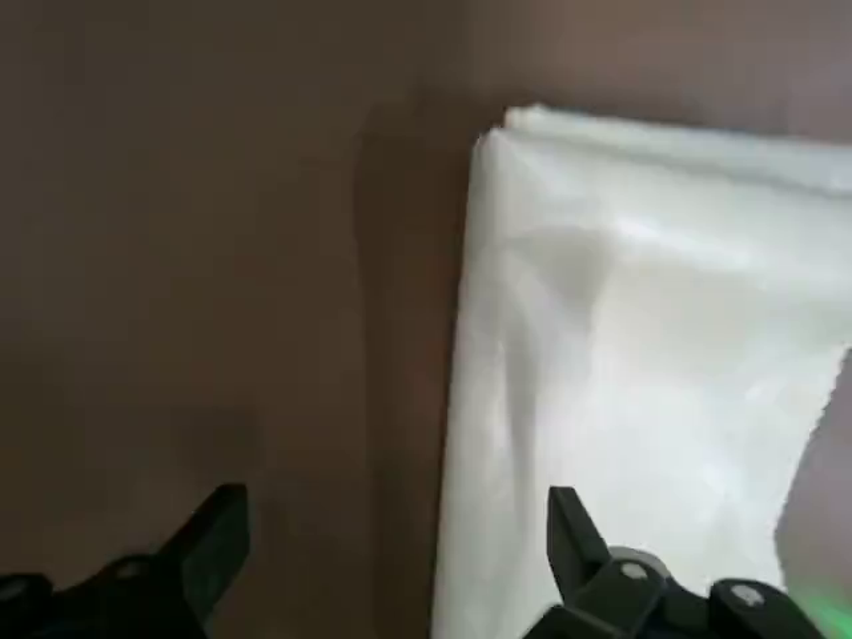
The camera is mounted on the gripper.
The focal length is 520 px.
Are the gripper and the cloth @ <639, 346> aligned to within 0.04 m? no
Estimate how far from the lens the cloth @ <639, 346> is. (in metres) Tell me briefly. Close to 0.191 m.
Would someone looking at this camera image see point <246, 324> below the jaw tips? No.
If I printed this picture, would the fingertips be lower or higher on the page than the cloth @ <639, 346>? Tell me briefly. In the picture, the fingertips appear lower than the cloth @ <639, 346>.
